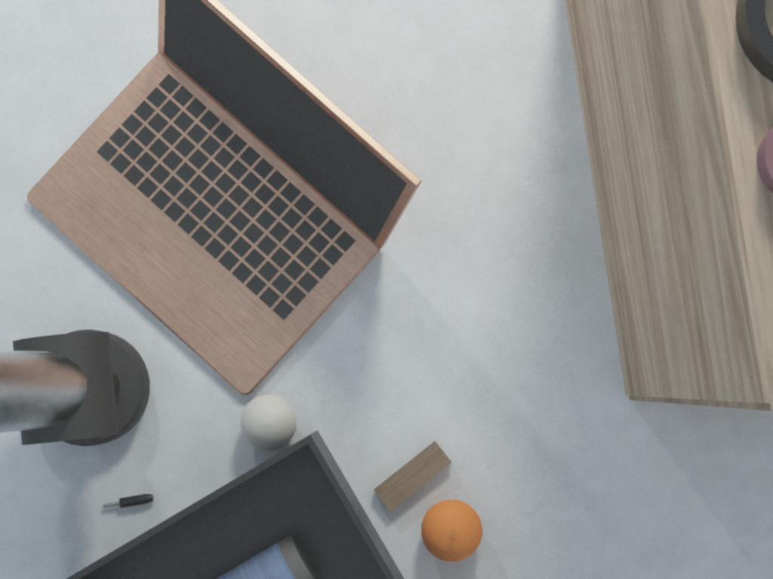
So how far away from us is pixel (190,47) in this picture?

1.26 m

So how far away from us is pixel (658,355) in this picture?

1.14 m

So how far away from us is the plug at (131,500) in this picture?

1.30 m

So how far away from us is the laptop at (226,193) in this picture?

1.33 m

So how far away from us is the ball at (268,422) in this picture?

1.26 m

